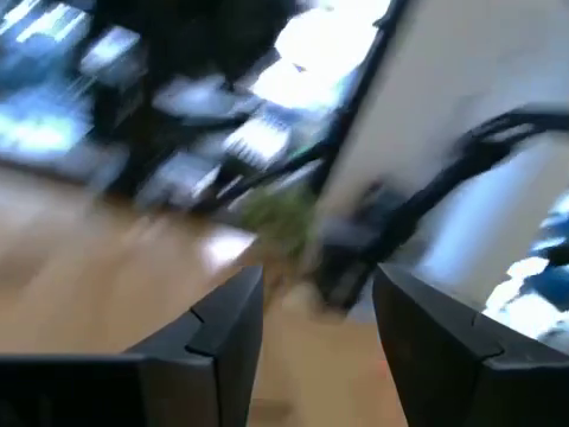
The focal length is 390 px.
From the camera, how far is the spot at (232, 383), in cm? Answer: 7.2 cm.
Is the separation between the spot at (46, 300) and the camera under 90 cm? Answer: Yes.
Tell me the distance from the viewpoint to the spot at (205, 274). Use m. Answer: 0.658 m.
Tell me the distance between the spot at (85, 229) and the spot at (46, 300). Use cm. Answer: 18.9 cm.
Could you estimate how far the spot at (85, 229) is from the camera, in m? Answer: 0.631 m.
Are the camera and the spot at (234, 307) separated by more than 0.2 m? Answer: No.
